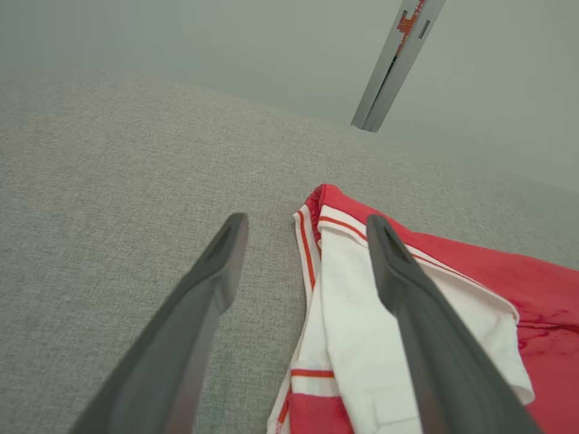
[request] In this photo, does the table located at (33,211) lie less than 4 inches from the point the shot was taken from?
[reply] no
[request] Depth to the spot at pixel (180,157), please. In inches, please. Number only.
[reply] 10.5
[request] What depth would a depth sensor at the camera report for the spot at pixel (280,69) in inches? Number only.
[reply] 25.3
[request] Estimate the camera's range to the spot at pixel (272,38). In inches, please. Number only.
[reply] 23.7
